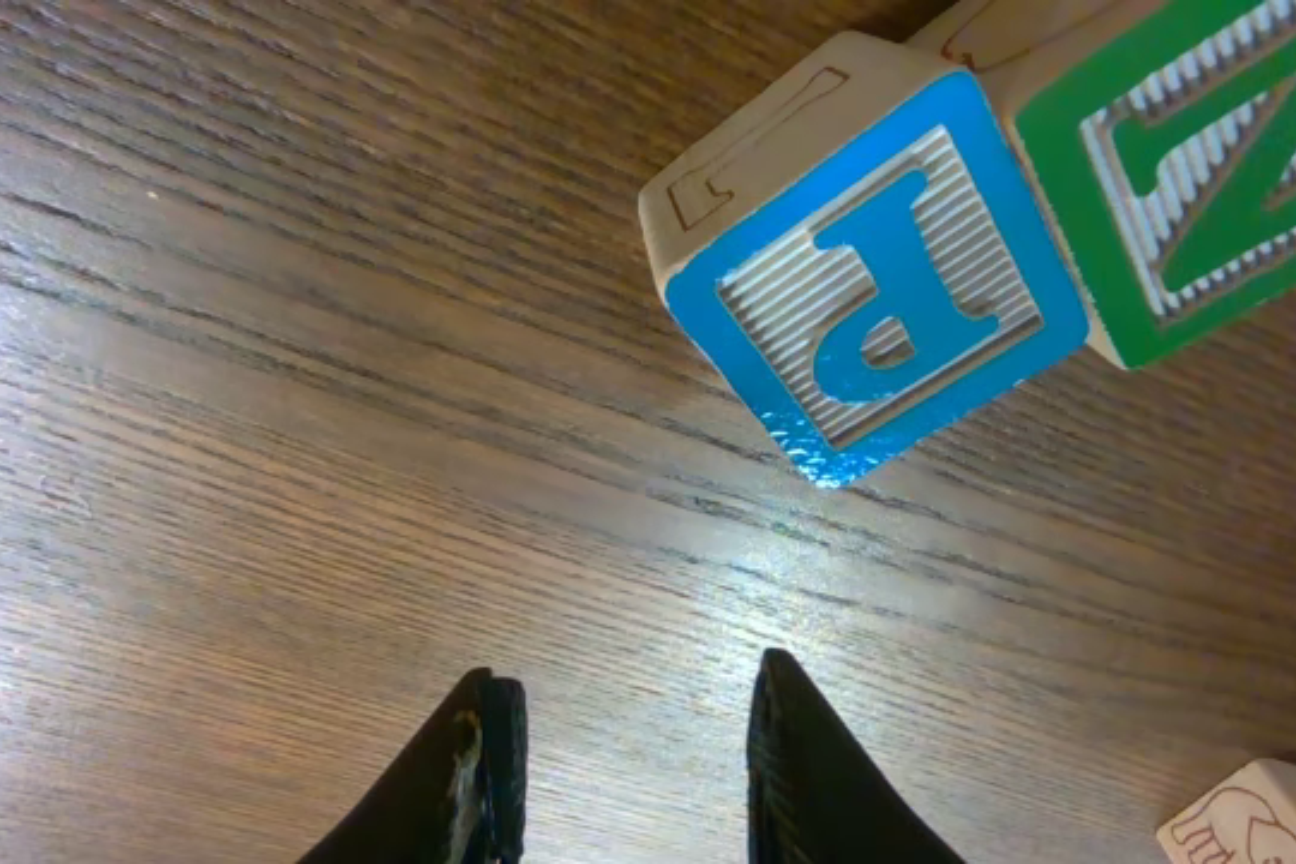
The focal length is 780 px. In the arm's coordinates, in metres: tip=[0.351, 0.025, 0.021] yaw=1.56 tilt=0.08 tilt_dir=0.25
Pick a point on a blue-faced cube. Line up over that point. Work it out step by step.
Blue-faced cube: pixel (865, 279)
Where the gripper would land: (597, 546)
Gap right in the image ≈ 0.022 m
Gap up in the image ≈ 0.054 m
Image right, in the arm's axes = (cos(yaw), sin(yaw)) = (cos(1.56), sin(1.56)) = (0.011, 1.000)
Image up, in the arm's axes = (-sin(yaw), cos(yaw)) = (-1.000, 0.011)
Move = gap right × image right + gap up × image up = 0.022 × (0.011, 1.000) + 0.054 × (-1.000, 0.011) = (-0.054, 0.023) m
Goal = tip + move = (0.351, 0.025) + (-0.054, 0.023) = (0.297, 0.048) m
Length of the move = √((-0.054)² + 0.023²) = 0.059 m
Lined up before moving (within 0.02 m)? 0.059 ≥ 0.02, so no
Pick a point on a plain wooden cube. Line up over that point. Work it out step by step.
Plain wooden cube: pixel (1287, 814)
Where the gripper would land: (597, 546)
Gap right in the image ≈ 0.130 m
Gap up in the image ≈ -0.057 m
Image right, in the arm's axes = (cos(yaw), sin(yaw)) = (cos(1.56), sin(1.56)) = (0.011, 1.000)
Image up, in the arm's axes = (-sin(yaw), cos(yaw)) = (-1.000, 0.011)
Move = gap right × image right + gap up × image up = 0.130 × (0.011, 1.000) + (-0.057) × (-1.000, 0.011) = (0.058, 0.129) m
Goal = tip + move = (0.351, 0.025) + (0.058, 0.129) = (0.409, 0.154) m
Length of the move = √(0.058² + 0.129²) = 0.141 m
Lined up before moving (within 0.02 m)? 0.141 ≥ 0.02, so no
